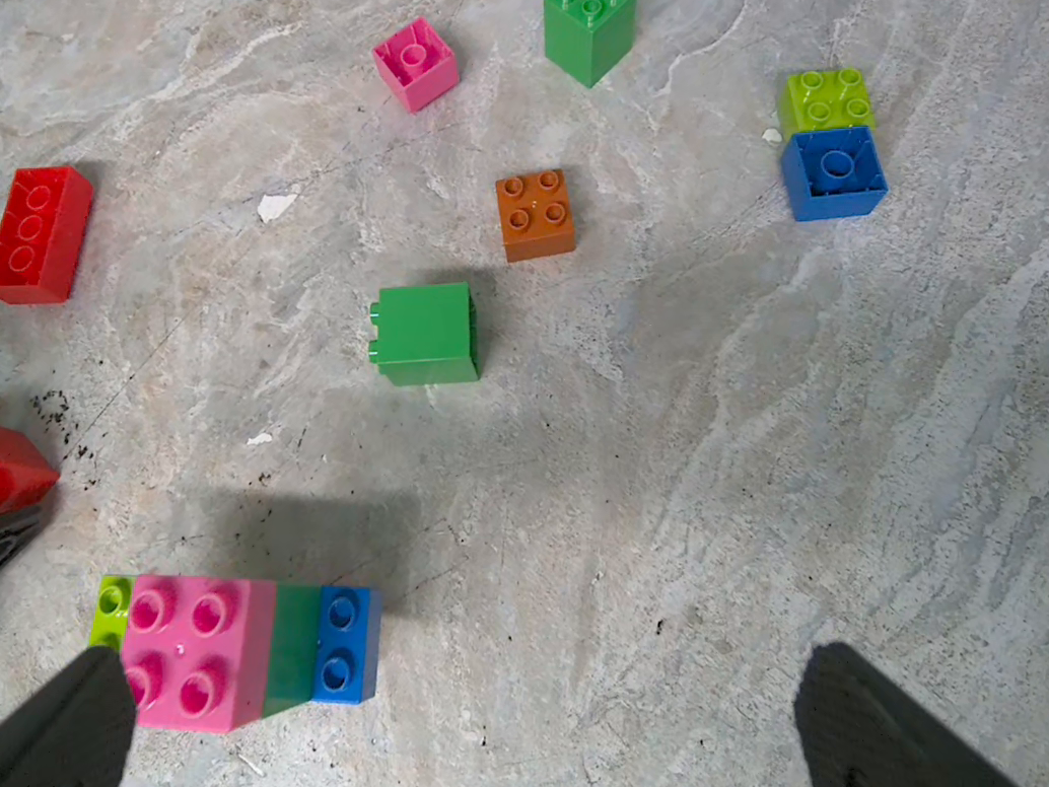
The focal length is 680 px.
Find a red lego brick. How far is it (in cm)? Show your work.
Position in the image: (41, 231)
Edge pixels: (21, 305), (62, 167)
Apparent span = √((62 − 21)² + (305 − 167)²) = 144 px
Physical span ≈ 7.0 cm
Depth = focal length × physical span ÷ apparent span = 680 × 7.0 ÷ 144 = 33.1 cm
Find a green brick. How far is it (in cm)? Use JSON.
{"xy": [588, 7], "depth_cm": 33.0}
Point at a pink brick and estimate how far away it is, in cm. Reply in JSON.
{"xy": [197, 624], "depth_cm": 16.8}
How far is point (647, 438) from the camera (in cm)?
29.0
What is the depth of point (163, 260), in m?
0.349
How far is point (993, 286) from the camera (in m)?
0.298
